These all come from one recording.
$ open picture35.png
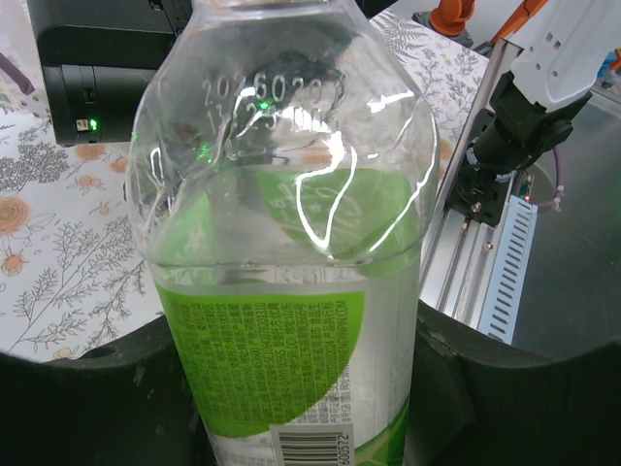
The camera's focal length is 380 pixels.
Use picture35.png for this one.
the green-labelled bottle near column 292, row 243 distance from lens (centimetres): 6.7
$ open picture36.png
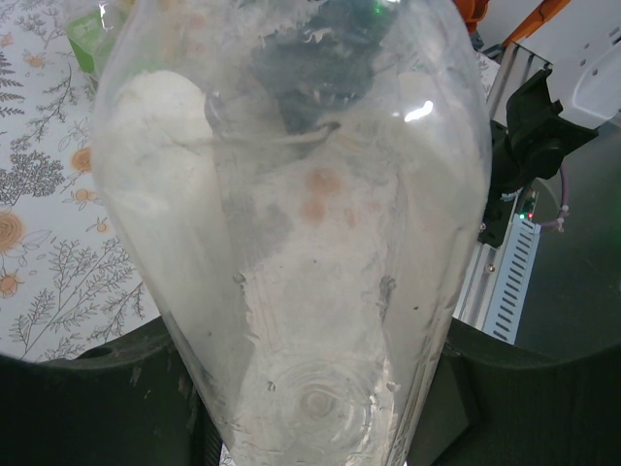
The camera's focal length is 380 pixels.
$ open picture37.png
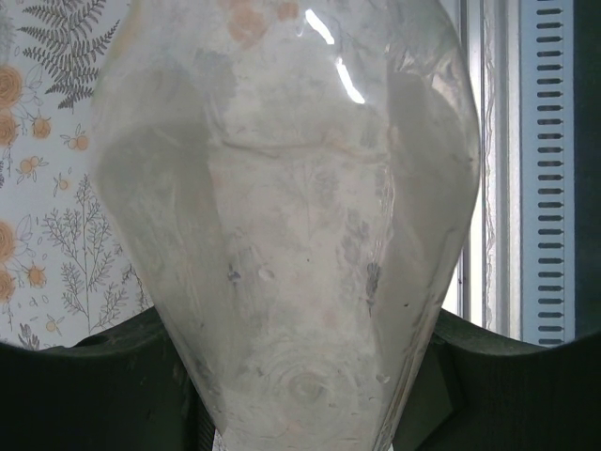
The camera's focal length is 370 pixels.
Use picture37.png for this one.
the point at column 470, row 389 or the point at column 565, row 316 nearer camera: point at column 470, row 389
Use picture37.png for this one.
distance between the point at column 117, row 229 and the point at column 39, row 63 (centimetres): 17.5
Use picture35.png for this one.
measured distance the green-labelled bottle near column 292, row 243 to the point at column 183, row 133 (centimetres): 3.3
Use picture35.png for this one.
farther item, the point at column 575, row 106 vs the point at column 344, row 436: point at column 575, row 106
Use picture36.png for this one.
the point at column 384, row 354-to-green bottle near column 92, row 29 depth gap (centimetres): 27.0
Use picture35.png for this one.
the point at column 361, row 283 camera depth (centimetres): 6.8
